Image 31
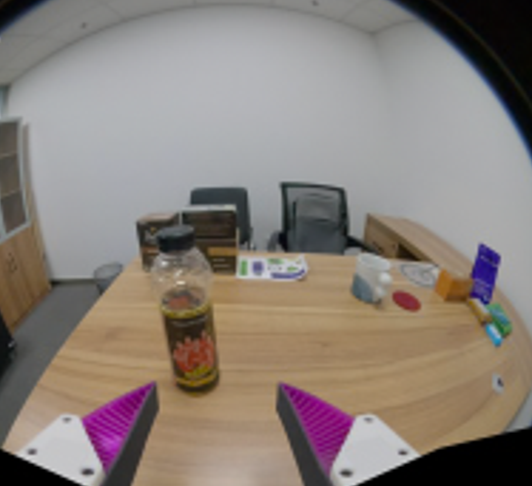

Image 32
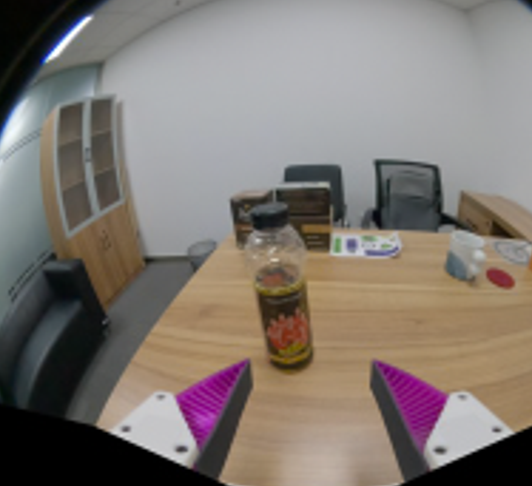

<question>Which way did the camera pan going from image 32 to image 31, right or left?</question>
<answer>Right.</answer>
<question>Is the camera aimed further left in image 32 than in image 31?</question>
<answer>Yes.</answer>
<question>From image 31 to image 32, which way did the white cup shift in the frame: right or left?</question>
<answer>Right.</answer>
